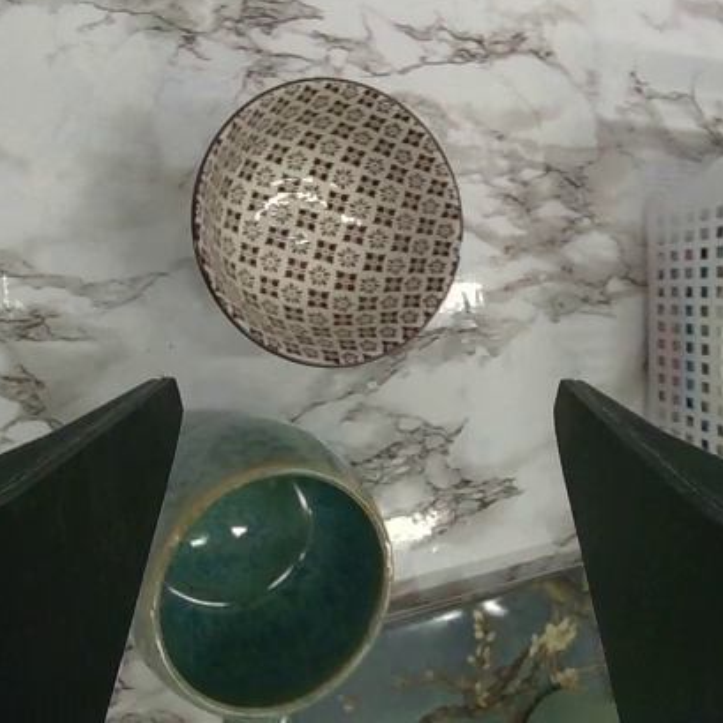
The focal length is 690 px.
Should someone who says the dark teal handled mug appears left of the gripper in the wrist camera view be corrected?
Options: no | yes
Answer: no
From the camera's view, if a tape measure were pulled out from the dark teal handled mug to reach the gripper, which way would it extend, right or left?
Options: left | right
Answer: right
